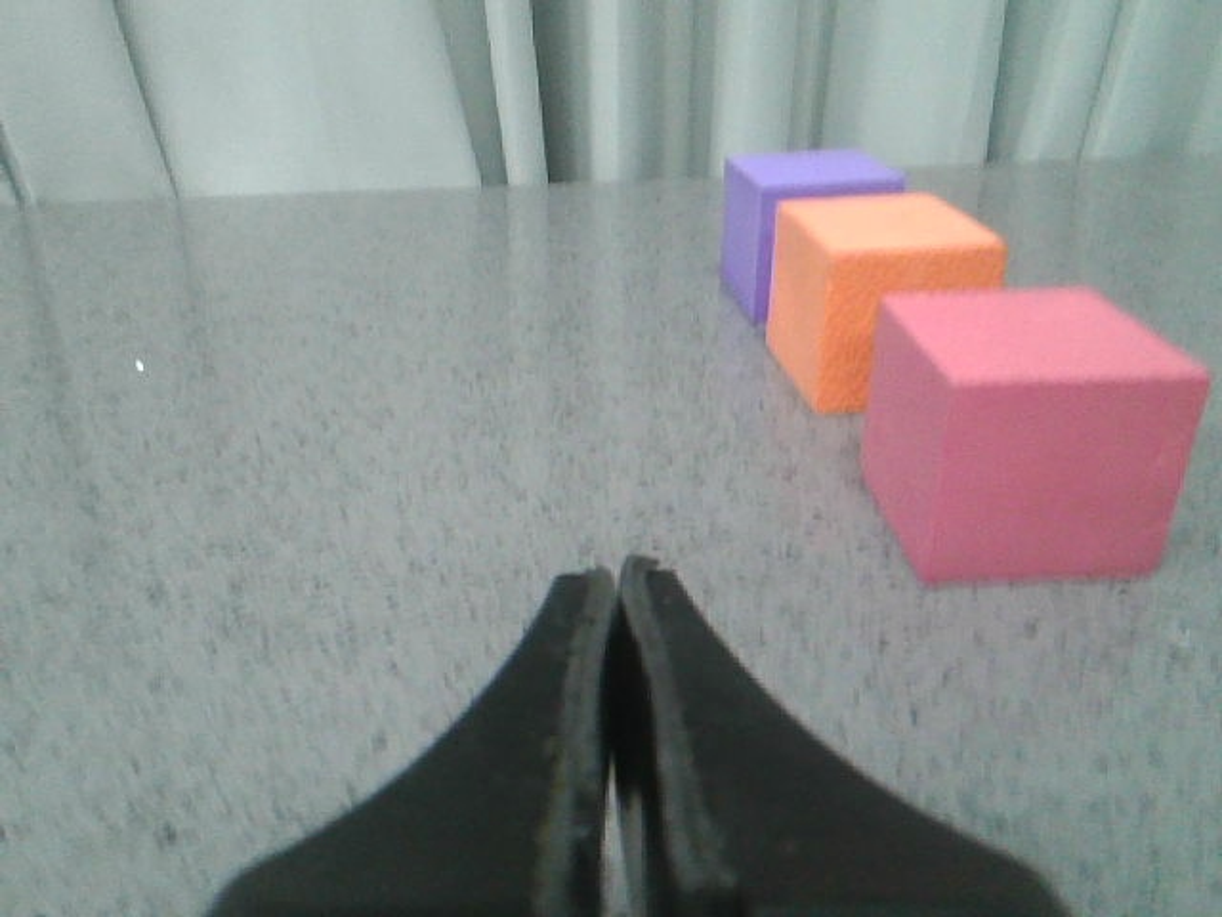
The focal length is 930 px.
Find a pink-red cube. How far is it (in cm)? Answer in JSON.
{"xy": [1033, 419], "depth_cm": 21.8}
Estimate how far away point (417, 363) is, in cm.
37.2
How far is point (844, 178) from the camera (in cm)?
38.6
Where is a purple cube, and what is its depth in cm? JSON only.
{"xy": [760, 180], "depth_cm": 38.7}
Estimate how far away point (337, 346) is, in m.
0.390
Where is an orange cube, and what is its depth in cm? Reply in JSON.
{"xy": [846, 249], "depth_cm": 30.2}
